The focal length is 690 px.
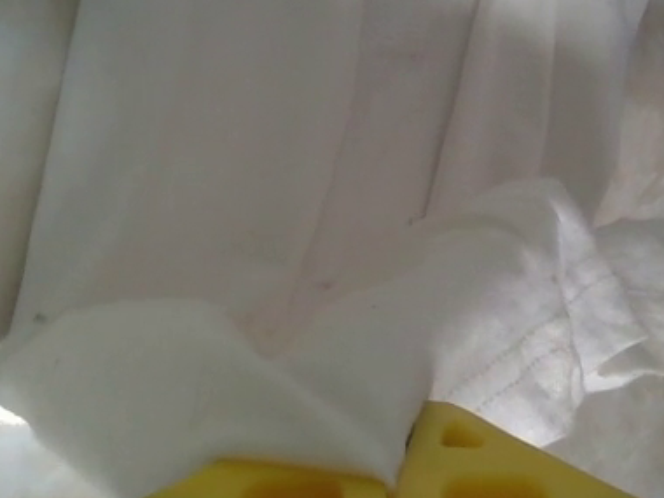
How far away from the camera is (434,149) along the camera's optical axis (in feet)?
0.87

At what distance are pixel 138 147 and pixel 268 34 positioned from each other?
0.172 feet

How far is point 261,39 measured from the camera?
0.686 ft

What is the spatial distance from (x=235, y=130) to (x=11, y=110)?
0.06 meters

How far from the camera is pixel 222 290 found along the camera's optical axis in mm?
228

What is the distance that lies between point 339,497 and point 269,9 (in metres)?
0.17

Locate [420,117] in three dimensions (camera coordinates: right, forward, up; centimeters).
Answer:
(3.3, 25.6, 5.0)

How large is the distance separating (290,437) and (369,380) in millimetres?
13

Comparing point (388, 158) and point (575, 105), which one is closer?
point (388, 158)

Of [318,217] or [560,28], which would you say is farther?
[560,28]

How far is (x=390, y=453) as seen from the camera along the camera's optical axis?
3.05 inches

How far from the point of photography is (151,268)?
210 mm

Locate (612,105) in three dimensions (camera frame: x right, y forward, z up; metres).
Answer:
(0.138, 0.324, 0.070)

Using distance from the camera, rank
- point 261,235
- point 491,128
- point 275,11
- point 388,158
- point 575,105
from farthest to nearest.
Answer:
1. point 575,105
2. point 491,128
3. point 388,158
4. point 261,235
5. point 275,11

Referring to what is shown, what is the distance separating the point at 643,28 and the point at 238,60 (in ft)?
0.73

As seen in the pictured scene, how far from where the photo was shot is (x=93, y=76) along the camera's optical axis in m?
0.18

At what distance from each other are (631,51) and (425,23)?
0.14m

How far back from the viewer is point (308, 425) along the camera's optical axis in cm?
8.0

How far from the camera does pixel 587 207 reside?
1.102ft

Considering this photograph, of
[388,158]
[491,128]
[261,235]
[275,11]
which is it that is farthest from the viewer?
[491,128]

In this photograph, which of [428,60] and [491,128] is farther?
[491,128]

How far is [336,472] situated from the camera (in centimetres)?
7.5

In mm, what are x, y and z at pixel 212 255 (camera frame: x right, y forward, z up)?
(-38, 224, -2)
